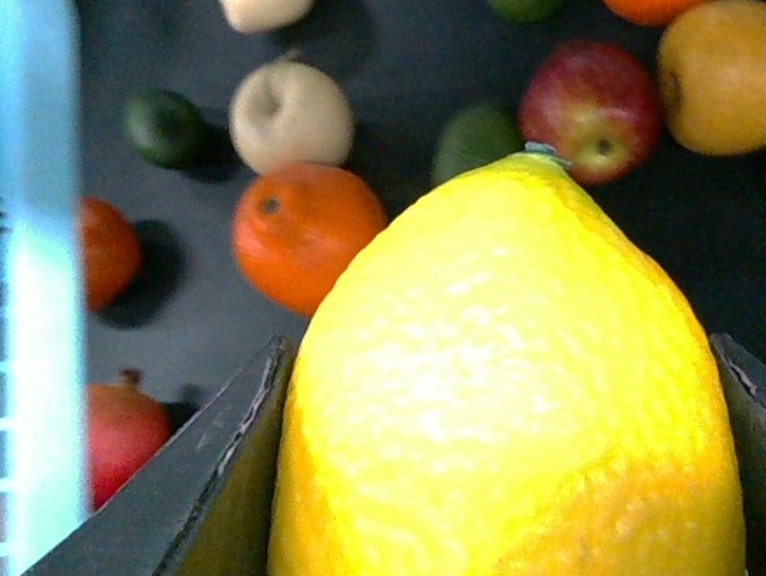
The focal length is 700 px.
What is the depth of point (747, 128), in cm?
38.0
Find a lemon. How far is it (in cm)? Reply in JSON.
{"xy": [509, 393], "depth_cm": 7.3}
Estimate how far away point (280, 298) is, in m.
0.429
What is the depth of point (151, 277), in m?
0.543
